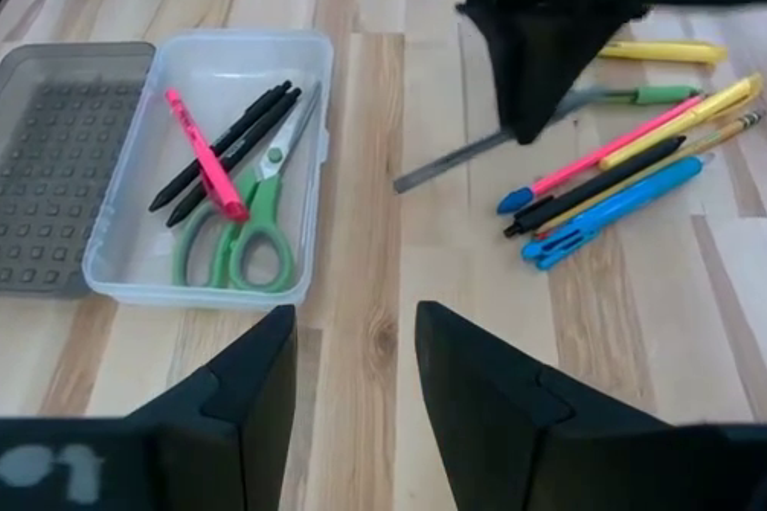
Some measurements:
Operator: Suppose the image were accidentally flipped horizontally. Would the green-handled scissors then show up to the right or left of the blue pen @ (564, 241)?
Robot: Right
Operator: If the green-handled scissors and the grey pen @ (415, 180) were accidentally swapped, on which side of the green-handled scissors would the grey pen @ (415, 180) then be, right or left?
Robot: Left
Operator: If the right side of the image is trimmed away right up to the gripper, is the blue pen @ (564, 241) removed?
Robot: Yes
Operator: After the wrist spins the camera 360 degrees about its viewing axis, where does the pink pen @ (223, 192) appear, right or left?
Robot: Left
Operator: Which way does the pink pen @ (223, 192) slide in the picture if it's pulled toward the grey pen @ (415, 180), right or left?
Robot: Right
